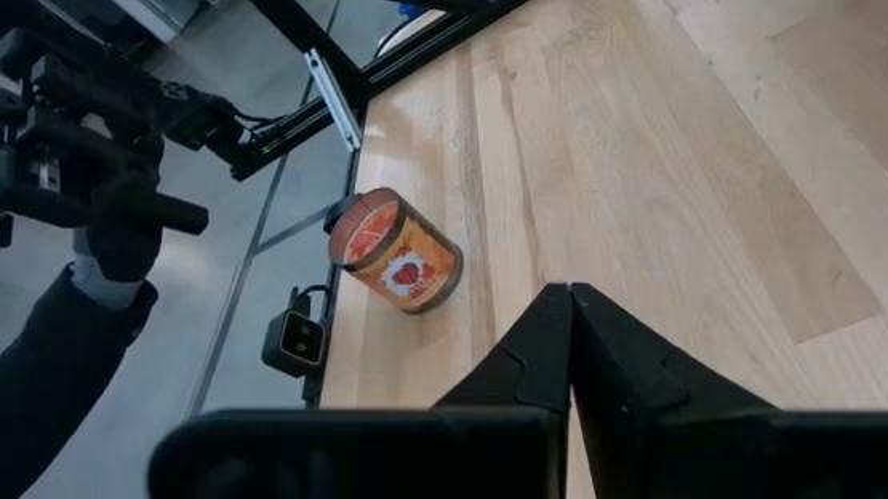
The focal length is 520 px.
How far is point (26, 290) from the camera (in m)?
3.40
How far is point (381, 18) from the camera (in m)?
3.34
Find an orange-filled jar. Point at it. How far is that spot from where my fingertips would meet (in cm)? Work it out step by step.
Where the fingertips would meet: pixel (565, 303), depth ≈ 10.9 cm
Orange-filled jar: pixel (389, 245), depth ≈ 40.2 cm
Ahead = object depth − fingertip depth = 40.2 − 10.9 = 29.3 cm
Right of the fingertips ≈ -10.8 cm
Down from the fingertips ≈ 0.5 cm
Distance = √(ahead² + right² + down²) = √(29.3² + (-10.8)² + 0.5²) = 31.2 cm
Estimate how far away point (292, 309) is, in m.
0.49
